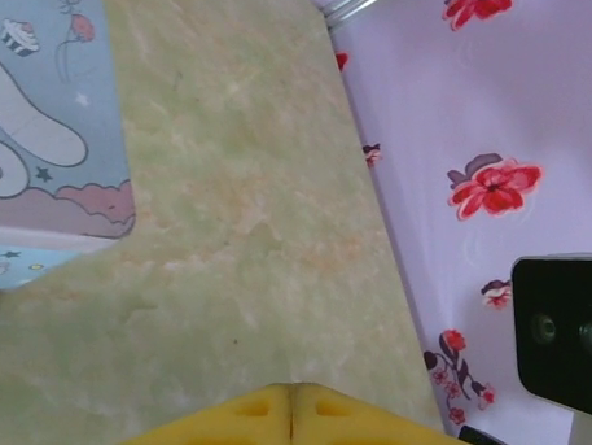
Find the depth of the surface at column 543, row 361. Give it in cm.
14
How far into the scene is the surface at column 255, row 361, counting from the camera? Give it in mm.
350
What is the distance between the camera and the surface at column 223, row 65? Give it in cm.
46
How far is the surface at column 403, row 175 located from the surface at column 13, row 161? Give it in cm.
63
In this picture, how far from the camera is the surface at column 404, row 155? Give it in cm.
75
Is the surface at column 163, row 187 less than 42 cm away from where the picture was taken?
Yes
